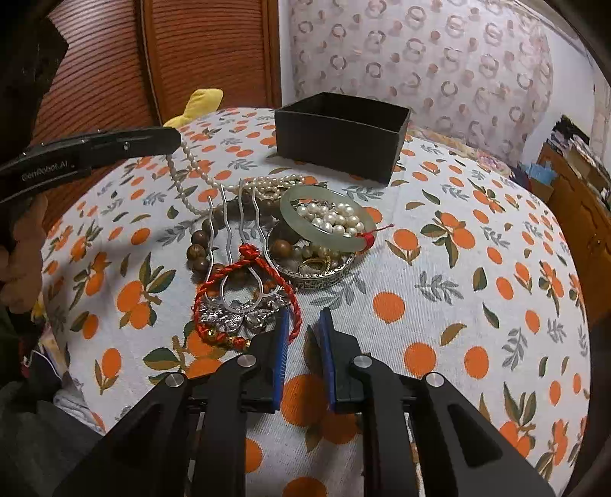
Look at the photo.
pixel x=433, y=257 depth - 15.7 centimetres
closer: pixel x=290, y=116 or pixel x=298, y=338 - Pixel x=298, y=338
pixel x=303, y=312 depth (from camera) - 13.4 centimetres
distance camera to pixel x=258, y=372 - 7.4 centimetres
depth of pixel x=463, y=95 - 119.7 centimetres
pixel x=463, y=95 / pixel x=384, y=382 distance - 214.7 centimetres
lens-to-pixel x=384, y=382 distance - 6.7 centimetres
